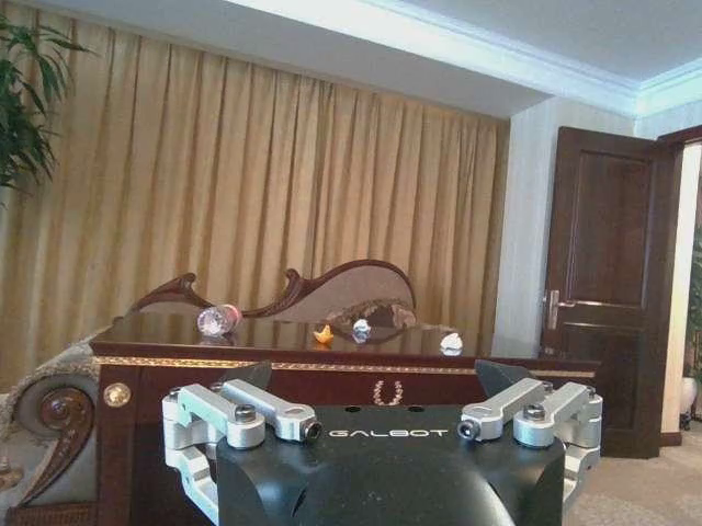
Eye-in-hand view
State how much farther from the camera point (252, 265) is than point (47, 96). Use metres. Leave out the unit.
0.68
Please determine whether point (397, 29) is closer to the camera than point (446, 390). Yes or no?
no
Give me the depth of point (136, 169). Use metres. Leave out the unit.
2.71
